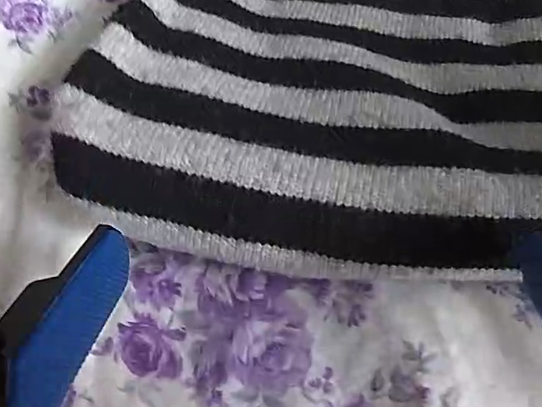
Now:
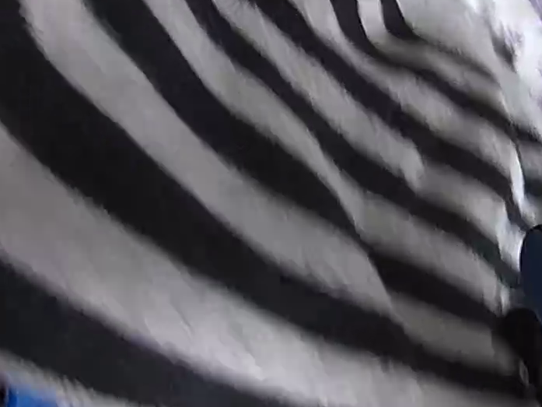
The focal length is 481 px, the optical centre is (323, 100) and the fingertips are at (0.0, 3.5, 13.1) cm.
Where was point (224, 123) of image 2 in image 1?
[271, 66]
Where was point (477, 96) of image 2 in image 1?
out of view
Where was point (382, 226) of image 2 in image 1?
[451, 77]
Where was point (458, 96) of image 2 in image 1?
out of view
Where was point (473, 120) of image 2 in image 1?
out of view
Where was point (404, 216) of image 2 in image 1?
[478, 64]
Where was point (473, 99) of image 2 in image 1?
out of view
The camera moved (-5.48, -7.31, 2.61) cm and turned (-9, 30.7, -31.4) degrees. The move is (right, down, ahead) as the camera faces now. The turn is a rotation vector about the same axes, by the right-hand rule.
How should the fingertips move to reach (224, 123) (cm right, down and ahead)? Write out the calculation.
In image 1: (271, 66)
Lens distortion: small
With the camera's turn undone = (271, 66) rotated by (9, -30.7, 31.4) degrees = (31, -136)
Disparity in y = -136 - 123 = -259 px
Pixels from centre = -136 - 100 = -236 px
Depth = (focal length · move down - pixels from centre · move ahead) / disparity = (481 · (-7.31) - (-236) · 2.61) / (-259) = (-3516.11 - (-615.96)) / (-259) = -2900.15 / (-259) = 11.2 cm
Right of the camera = (x - centre x) · depth / focal length = (224 - 323) · 11.2 / 481 = -2.3 cm
Down from the camera = (y - centre y) · depth / focal length = (123 - 100) · 11.2 / 481 = 0.5 cm
From the fingertips = (right, down, depth) - fingertips = (-2.3, 0.5, 11.2) - (0.0, 3.5, 13.1) = (-2.3, -3.0, -1.9) cm
Is that point where the fingertips would close? no
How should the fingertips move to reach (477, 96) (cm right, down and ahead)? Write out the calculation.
In image 1: out of view, so can't triangulate
Depth by eye ≈ 20.4 cm
Right of the camera ≈ 6.8 cm
Down from the camera ≈ -0.2 cm
From the fingertips = (right, down, depth) - fingertips = (6.8, -0.2, 20.4) - (0.0, 3.5, 13.1) = (6.8, -3.7, 7.3) cm
Is that point where the fingertips would close? no
